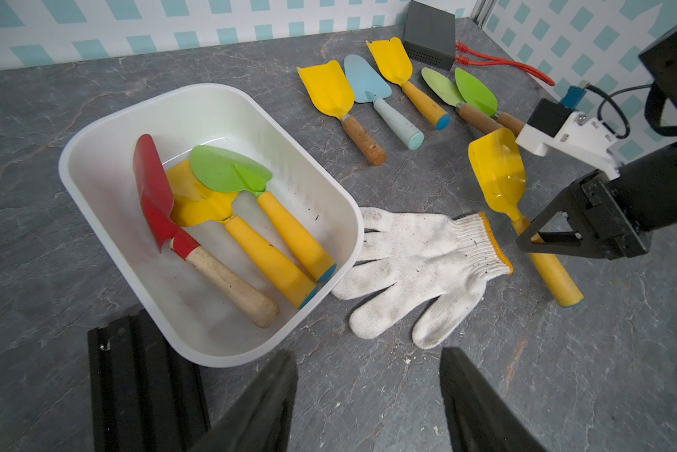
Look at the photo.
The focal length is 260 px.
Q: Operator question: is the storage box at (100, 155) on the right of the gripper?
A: No.
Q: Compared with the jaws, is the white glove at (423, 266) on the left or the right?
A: right
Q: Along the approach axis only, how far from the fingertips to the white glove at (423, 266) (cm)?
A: 16.7
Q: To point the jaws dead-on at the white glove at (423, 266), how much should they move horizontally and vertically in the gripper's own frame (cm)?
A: 6.4 right / 8.3 down
